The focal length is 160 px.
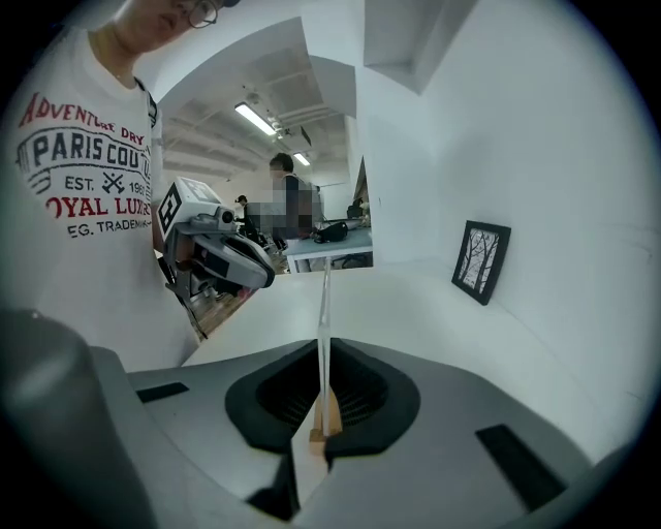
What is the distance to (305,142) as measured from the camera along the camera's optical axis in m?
3.111

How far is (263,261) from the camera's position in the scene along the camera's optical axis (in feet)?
0.599

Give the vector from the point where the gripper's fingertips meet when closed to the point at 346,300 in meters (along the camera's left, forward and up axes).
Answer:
(-0.047, 0.252, -0.035)

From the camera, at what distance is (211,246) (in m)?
0.150

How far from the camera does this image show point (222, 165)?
3373 millimetres

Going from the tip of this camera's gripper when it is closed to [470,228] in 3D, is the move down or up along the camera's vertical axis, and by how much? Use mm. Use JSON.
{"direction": "up", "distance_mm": 128}

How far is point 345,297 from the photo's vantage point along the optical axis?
0.371 metres

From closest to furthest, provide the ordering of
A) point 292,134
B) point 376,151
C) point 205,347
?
1. point 205,347
2. point 376,151
3. point 292,134

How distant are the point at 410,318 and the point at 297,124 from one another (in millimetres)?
3385

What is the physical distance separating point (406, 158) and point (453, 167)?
14.8 centimetres

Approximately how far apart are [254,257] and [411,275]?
0.393 meters

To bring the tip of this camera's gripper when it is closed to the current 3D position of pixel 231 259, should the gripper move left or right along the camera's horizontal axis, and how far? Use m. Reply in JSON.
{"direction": "left", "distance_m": 0.098}

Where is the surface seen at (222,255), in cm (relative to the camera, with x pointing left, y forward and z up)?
(11.6, 15.0, 0.8)

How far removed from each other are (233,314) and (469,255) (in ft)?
1.923

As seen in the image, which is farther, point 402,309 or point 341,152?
point 341,152

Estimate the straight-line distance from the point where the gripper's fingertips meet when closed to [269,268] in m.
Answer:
0.104

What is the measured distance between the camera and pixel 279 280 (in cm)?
53.2

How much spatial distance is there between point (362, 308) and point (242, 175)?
5122 millimetres

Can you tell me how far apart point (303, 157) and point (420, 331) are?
4.808 meters

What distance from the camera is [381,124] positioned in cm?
37.6

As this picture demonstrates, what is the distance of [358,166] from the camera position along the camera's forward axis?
1.664 m

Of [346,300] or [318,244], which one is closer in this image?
[346,300]

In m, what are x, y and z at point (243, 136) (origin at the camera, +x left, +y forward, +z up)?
(1.935, 2.681, 2.823)

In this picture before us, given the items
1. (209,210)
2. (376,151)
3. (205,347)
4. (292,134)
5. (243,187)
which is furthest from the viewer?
(243,187)

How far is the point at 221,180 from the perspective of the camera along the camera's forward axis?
3810mm

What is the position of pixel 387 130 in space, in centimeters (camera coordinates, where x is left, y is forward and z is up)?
(-17.9, 38.0, 40.6)

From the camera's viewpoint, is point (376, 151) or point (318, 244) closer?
point (376, 151)
